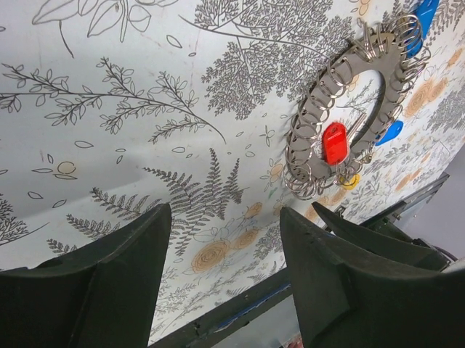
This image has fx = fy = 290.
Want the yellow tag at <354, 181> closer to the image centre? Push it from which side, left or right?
right
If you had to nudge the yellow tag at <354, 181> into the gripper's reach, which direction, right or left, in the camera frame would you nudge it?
left
